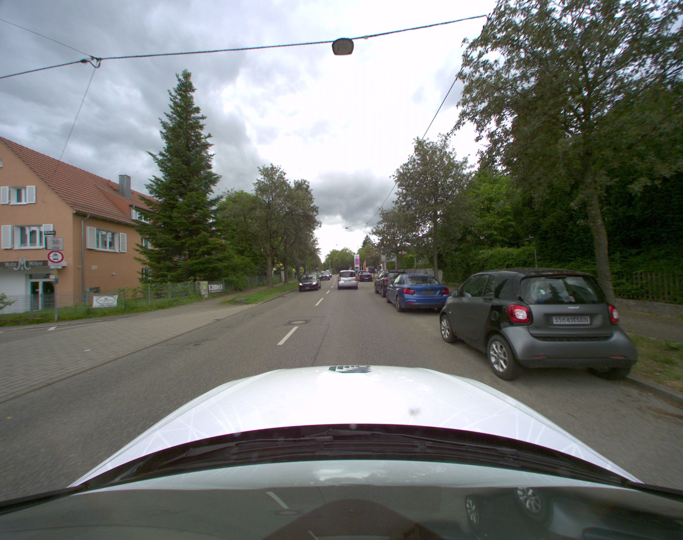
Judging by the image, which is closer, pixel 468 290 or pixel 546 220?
pixel 468 290

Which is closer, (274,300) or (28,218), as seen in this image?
(274,300)

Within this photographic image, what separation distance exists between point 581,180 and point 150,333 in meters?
11.4

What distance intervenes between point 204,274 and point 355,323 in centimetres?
1523

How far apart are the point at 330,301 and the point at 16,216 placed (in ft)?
76.9

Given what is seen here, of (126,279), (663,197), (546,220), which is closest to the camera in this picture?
(663,197)

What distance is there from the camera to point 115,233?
2133 centimetres

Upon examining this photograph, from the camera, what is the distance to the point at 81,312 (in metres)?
12.2

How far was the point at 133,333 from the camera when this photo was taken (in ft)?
24.6

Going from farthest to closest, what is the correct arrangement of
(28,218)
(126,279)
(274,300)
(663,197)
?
(126,279), (28,218), (274,300), (663,197)

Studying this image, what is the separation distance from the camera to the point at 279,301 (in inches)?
571

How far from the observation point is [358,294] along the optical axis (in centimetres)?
1626

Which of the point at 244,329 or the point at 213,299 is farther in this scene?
the point at 213,299

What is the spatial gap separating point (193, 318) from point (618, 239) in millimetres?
14365

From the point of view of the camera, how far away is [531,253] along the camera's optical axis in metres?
11.1

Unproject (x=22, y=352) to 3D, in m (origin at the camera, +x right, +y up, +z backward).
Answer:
(-7.38, -1.89, -5.82)

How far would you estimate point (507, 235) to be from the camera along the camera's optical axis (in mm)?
17364

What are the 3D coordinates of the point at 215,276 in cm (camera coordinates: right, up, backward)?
(-1101, -70, -2143)

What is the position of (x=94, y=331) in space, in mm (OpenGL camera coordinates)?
(-8011, -1961, -8126)

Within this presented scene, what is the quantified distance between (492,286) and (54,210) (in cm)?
2691

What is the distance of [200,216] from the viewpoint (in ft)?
61.3

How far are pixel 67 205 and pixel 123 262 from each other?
18.3ft

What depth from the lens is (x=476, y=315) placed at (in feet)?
13.9
